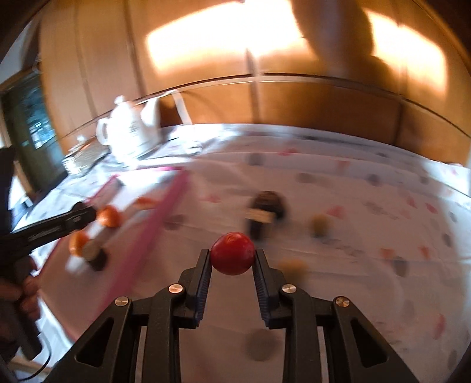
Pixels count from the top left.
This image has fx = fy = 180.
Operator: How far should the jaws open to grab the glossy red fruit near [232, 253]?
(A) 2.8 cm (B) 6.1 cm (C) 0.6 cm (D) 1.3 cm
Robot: A
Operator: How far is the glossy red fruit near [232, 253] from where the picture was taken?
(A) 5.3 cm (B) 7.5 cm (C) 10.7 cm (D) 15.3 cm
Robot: C
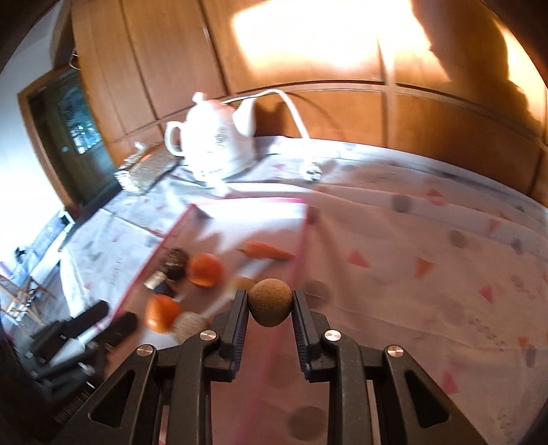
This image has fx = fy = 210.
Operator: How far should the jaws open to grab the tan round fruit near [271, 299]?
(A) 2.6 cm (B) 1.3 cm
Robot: A
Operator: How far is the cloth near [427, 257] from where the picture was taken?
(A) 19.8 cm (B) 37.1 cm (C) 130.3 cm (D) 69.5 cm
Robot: A
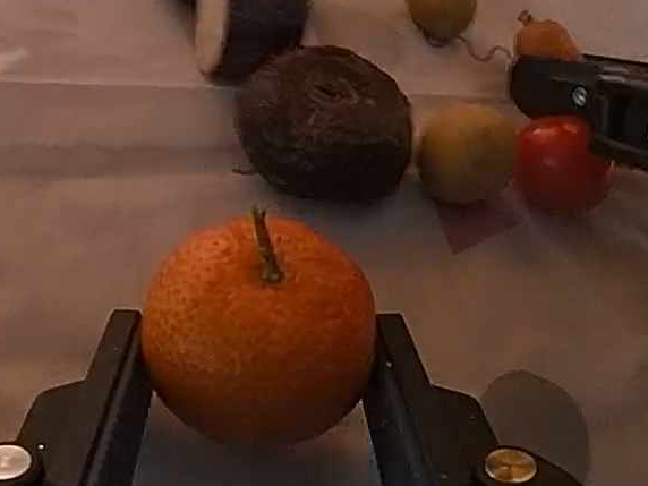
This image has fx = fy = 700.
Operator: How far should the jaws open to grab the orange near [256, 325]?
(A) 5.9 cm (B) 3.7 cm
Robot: B
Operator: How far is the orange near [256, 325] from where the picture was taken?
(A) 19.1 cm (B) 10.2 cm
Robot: B
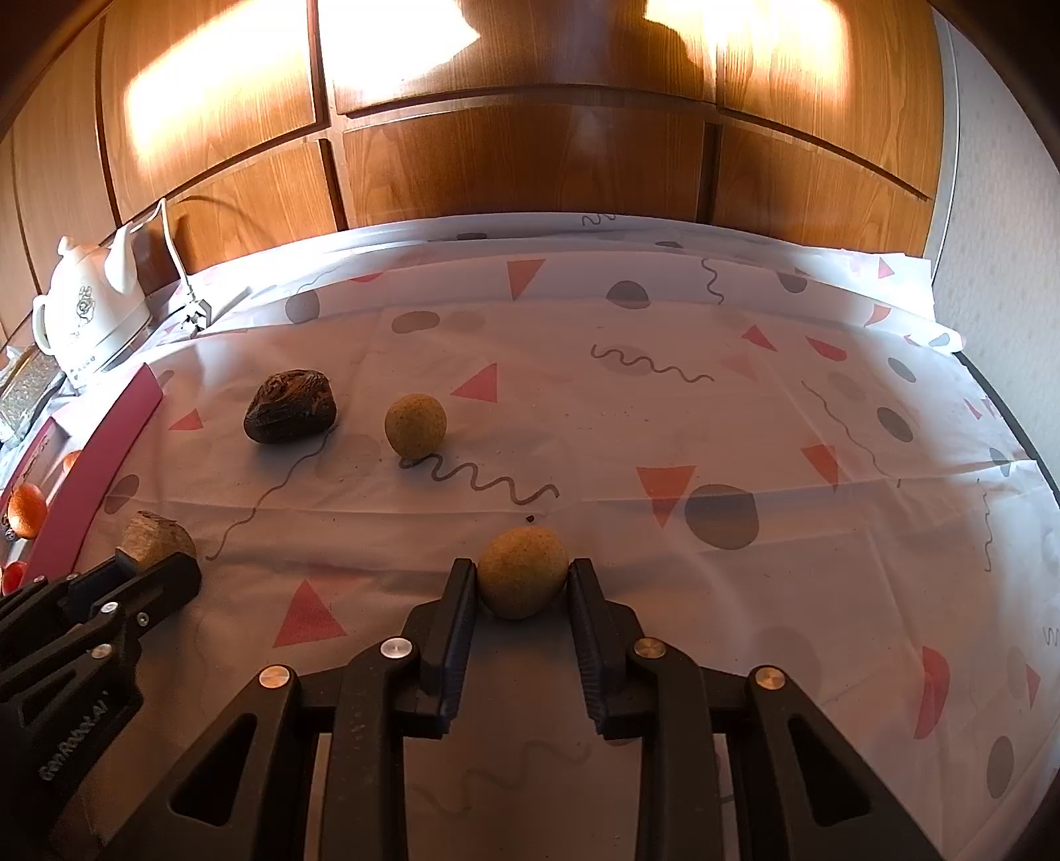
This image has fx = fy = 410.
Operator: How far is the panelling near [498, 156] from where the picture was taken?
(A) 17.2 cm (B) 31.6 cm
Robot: B
